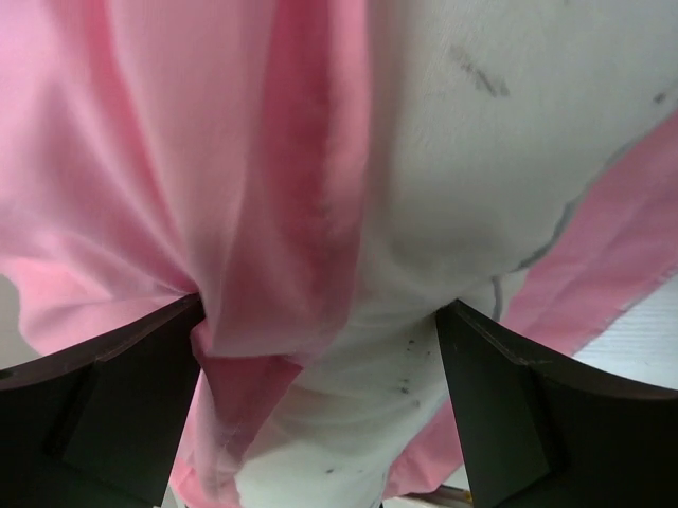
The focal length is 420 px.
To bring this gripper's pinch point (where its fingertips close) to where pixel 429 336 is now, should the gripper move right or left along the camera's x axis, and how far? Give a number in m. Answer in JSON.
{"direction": "right", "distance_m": 0.036}

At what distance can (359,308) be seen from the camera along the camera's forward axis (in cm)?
11.5

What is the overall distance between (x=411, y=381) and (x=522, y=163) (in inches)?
3.28

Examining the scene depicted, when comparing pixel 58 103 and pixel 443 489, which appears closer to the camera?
pixel 58 103

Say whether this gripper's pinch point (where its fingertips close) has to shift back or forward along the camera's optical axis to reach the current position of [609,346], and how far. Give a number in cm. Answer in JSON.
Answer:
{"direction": "forward", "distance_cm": 5.4}

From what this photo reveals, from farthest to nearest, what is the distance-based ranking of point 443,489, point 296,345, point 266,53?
1. point 443,489
2. point 296,345
3. point 266,53

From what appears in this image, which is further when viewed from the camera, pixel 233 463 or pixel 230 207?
pixel 233 463

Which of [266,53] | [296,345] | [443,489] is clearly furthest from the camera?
[443,489]

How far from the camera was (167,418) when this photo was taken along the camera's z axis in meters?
0.11

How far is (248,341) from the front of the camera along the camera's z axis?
0.379ft

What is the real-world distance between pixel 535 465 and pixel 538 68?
0.258 feet

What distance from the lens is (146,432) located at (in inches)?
3.97

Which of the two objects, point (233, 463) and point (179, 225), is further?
point (233, 463)

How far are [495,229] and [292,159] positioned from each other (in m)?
0.06

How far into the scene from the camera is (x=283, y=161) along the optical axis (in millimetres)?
99

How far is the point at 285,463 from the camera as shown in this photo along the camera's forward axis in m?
0.16

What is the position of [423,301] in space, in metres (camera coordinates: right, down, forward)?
(0.024, 0.012, 0.121)

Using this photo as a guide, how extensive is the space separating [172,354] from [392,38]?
3.80 inches

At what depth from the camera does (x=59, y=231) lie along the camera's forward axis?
0.453ft

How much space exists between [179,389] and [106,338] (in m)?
0.03

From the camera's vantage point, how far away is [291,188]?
0.335 feet

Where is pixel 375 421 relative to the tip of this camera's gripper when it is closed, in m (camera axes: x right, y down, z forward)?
(0.019, 0.043, 0.003)

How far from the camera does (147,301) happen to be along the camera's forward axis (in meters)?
0.14

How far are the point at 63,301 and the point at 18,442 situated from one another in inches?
4.68

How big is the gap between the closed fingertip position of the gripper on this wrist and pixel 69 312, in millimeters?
103

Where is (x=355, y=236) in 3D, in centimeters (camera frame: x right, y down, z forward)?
(0.4, -0.6, 10.3)

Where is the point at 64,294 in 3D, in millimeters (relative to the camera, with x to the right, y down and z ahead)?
(-109, 14, 161)
